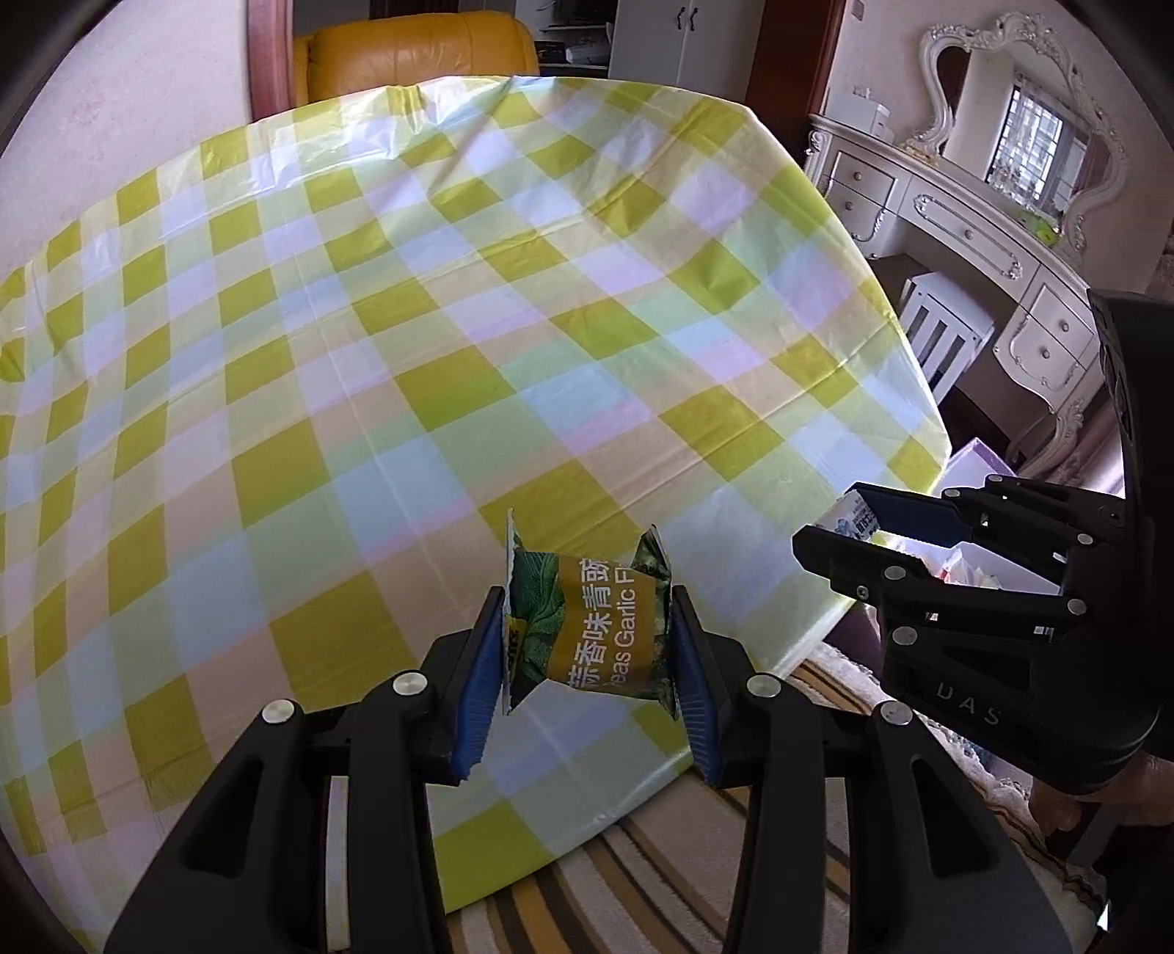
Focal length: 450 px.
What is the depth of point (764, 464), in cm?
23.8
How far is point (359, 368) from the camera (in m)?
0.253
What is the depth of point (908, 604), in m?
0.098
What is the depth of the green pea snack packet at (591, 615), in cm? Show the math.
True size: about 4.0 cm
Endpoints: (504, 613), (669, 617)
Size in the image = sqrt((669 - 504)^2 + (617 - 613)^2) = 165 px
Distance = focal length * true size / size in the image = 450 * 4.0 / 165 = 10.9 cm
